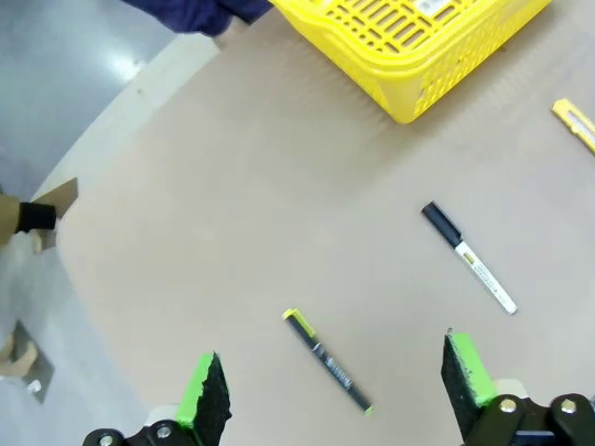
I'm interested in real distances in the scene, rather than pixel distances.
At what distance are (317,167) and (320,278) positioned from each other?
0.116 metres

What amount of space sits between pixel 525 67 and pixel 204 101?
380 millimetres

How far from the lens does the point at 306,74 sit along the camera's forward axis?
436 millimetres

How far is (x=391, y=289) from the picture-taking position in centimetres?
38.3

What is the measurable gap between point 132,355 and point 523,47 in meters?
0.599

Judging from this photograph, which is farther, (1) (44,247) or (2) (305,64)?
(1) (44,247)

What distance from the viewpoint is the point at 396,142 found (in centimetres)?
39.9

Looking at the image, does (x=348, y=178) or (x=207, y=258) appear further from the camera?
(x=207, y=258)

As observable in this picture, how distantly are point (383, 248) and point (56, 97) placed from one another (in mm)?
2158

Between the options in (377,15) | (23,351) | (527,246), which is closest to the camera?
(527,246)

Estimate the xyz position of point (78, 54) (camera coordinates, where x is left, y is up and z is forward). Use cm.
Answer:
(122.4, 94.4, 185.9)

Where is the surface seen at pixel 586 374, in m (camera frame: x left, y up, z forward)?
(-0.298, -0.156, 0.312)

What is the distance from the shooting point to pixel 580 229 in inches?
13.19

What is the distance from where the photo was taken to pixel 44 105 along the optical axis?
1875 millimetres

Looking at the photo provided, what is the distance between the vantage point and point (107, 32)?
1.819m

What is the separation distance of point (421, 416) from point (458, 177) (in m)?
0.246

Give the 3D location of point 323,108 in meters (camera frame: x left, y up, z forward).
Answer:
(-0.028, 0.126, 0.426)

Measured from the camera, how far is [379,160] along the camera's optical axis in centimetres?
40.2

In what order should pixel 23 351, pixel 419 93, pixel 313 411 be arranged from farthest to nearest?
pixel 23 351
pixel 313 411
pixel 419 93

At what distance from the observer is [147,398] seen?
44.6 centimetres

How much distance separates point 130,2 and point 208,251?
1.490 ft

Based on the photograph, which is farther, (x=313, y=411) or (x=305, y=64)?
(x=305, y=64)

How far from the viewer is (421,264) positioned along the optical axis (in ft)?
1.240
